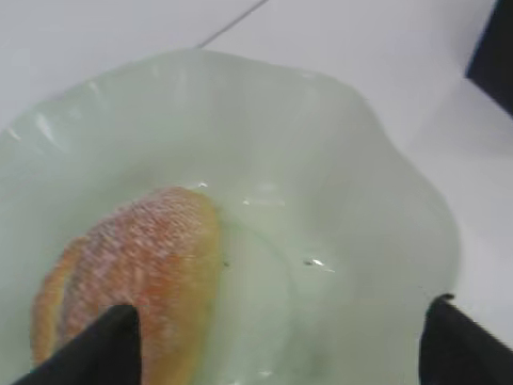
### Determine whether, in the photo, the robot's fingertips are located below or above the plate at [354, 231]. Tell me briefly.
The robot's fingertips appear below the plate at [354, 231] in the photo.

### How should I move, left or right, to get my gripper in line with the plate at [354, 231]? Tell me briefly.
Right, no doubt.

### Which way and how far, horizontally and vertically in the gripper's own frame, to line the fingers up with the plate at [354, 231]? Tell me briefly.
The gripper should go 3.7 centimetres right and 2.9 centimetres down.

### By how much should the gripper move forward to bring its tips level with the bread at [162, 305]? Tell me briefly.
6.3 centimetres more.

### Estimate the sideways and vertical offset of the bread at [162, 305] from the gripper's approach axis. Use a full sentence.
It's 4.1 centimetres left and 3.1 centimetres down in the gripper's frame.

